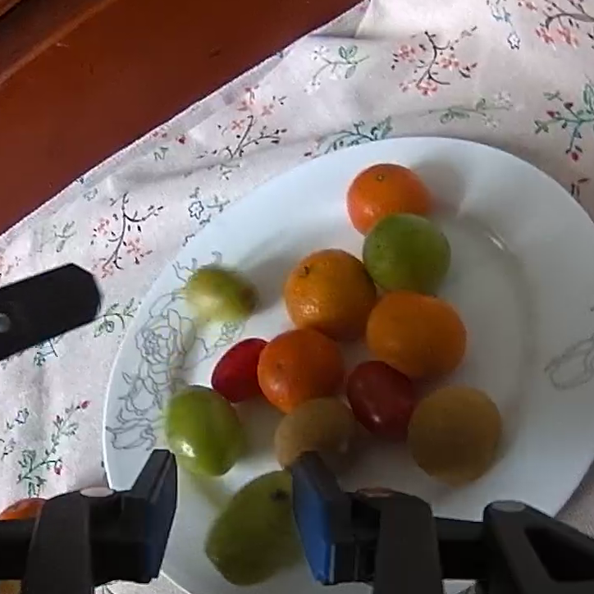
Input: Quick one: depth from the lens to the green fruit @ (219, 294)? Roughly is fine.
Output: approximately 26 cm
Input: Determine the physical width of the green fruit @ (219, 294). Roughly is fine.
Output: approximately 3 cm
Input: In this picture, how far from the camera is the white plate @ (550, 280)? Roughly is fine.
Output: approximately 19 cm
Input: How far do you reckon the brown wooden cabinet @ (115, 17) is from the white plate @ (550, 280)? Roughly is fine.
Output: approximately 27 cm
